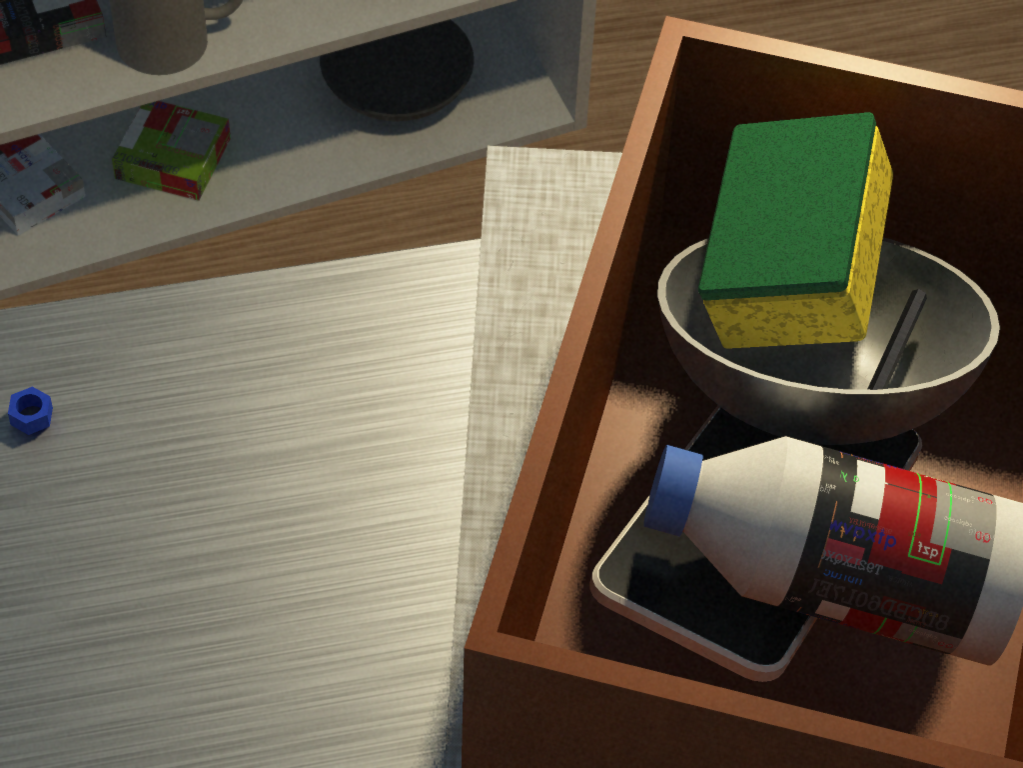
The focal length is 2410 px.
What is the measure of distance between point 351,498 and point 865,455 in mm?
206

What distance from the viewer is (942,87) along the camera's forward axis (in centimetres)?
94.7

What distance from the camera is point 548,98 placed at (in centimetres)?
226.9

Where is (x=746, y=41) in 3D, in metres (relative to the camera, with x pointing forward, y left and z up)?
(0.958, -0.093, 0.136)

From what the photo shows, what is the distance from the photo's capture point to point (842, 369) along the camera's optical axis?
957 mm

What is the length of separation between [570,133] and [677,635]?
57.04 inches

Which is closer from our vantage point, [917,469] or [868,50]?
[917,469]

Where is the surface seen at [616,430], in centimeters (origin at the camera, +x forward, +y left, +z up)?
(98.9, -4.3, -1.9)

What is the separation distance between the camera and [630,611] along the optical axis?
853 mm

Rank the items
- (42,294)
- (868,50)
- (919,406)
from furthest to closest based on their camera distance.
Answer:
1. (868,50)
2. (42,294)
3. (919,406)

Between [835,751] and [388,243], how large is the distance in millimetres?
1432

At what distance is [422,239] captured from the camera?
2.181 meters

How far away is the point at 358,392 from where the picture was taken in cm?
100.1

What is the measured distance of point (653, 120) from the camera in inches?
36.71

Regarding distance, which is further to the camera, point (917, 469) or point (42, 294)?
point (42, 294)

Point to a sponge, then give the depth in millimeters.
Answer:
[797,232], 910 millimeters

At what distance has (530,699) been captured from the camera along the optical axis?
2.658ft

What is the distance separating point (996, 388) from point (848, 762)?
0.878 feet
